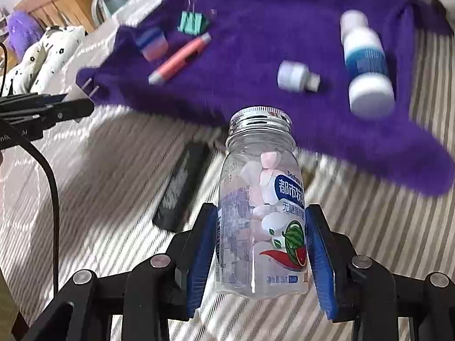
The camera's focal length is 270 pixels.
Determine the physical width of the bottle at (261, 245). No need to be exact. -> 3 cm.
the depth at the bottle at (261, 245)? No need to be exact. -> 8 cm.
